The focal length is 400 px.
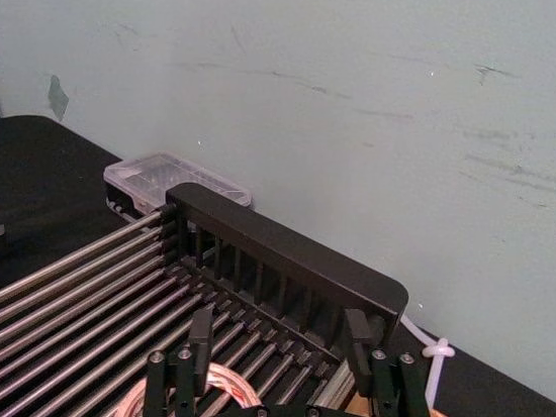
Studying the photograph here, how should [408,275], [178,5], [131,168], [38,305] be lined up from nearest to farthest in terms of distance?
[38,305] → [408,275] → [178,5] → [131,168]

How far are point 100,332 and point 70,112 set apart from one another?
18.49 inches

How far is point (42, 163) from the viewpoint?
54.7 centimetres

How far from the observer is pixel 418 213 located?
33.1cm

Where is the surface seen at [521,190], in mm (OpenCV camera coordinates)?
(167, -13, 277)

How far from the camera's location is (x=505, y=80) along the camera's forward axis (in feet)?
0.850

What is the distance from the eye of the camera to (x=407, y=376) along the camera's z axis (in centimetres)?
15.3

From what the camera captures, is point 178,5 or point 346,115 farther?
point 178,5

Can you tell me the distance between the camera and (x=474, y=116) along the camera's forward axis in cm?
27.8

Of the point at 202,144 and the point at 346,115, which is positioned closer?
the point at 346,115

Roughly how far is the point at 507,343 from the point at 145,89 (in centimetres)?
47.1

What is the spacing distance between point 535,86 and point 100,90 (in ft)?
1.728

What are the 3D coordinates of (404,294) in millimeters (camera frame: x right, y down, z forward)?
(82, 56, 262)

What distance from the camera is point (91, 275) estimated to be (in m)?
0.309

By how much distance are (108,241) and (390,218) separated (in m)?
0.232

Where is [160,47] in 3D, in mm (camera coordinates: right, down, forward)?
(-136, -186, 451)

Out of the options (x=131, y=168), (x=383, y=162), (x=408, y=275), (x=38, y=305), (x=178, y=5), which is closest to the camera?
(x=38, y=305)

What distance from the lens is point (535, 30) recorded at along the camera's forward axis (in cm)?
24.1

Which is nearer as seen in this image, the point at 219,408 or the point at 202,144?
the point at 219,408

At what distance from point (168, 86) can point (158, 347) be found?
1.005 ft

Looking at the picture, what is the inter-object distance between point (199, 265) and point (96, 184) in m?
0.239

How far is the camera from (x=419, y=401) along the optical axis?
0.146 metres

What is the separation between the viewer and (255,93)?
390 mm
